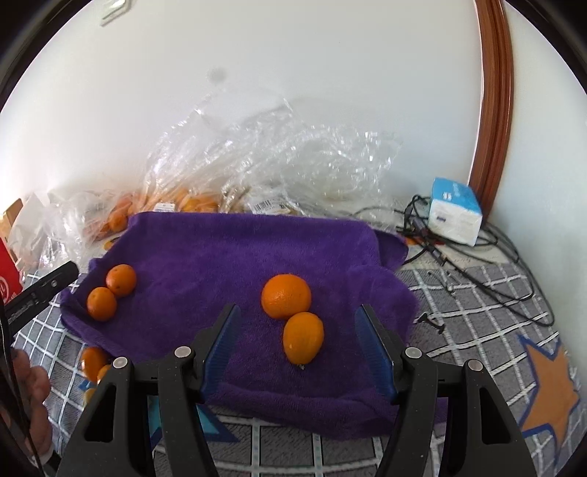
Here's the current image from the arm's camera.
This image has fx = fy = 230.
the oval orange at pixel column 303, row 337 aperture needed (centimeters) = 3.1
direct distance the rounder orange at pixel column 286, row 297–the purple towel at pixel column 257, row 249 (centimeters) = 11.0
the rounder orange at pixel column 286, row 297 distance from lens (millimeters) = 178
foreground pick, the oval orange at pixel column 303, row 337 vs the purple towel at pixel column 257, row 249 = oval orange
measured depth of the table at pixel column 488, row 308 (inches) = 7.5
